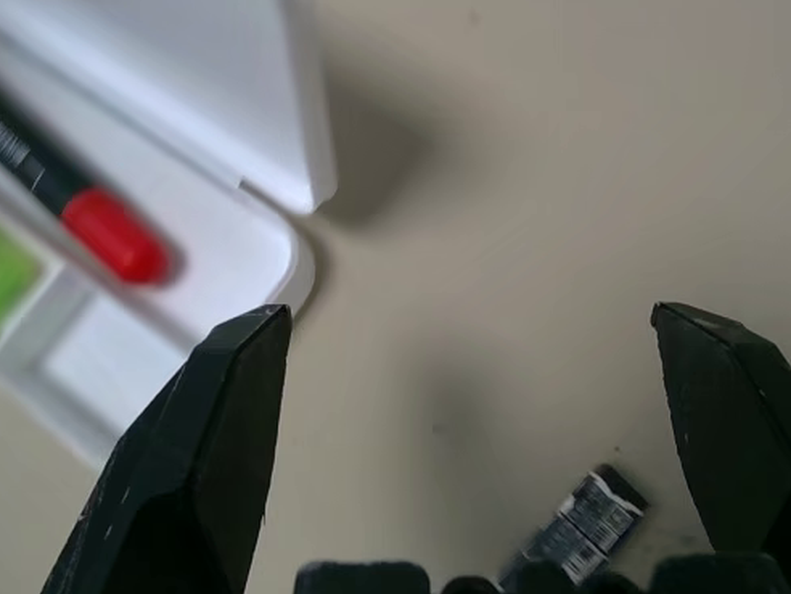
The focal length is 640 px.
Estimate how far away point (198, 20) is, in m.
0.145
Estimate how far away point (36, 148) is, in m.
0.206
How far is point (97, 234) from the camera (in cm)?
19.2
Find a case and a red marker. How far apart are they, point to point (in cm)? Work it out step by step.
Case: at (148, 29), depth ≈ 16.3 cm
Red marker: at (87, 210), depth ≈ 19.5 cm
Offset across the image ≈ 5.4 cm
Depth offset = 19.5 - 16.3 = 3.2 cm
Total distance = √(offset across the image² + depth offset²) = √(5.4² + 3.2²) = 6.3 cm
